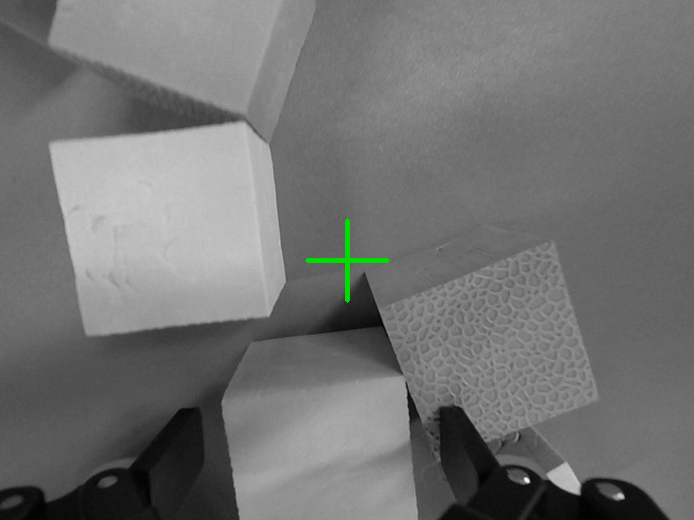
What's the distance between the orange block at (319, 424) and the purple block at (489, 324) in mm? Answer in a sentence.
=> Between the orange block at (319, 424) and the purple block at (489, 324), the distance is 66 millimeters.
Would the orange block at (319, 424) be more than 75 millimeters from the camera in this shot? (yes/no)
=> yes
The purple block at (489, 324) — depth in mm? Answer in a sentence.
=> The purple block at (489, 324) is at a depth of 138 millimeters.
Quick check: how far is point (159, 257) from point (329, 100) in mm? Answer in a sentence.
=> From point (159, 257) to point (329, 100) it is 100 millimeters.
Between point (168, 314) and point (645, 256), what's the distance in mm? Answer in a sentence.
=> The segment joining point (168, 314) and point (645, 256) has a length of 212 millimeters.
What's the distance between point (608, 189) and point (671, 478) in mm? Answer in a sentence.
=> The segment joining point (608, 189) and point (671, 478) has a length of 155 millimeters.
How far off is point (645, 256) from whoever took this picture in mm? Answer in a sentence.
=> From where the picture was taken, point (645, 256) is about 200 millimeters away.
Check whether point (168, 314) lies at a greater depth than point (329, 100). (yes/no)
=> no
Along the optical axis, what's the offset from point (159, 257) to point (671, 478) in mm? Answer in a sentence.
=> The extra depth of point (671, 478) over point (159, 257) is 84 millimeters.
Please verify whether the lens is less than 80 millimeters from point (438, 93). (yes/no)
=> no
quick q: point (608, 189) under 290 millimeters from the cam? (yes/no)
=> yes
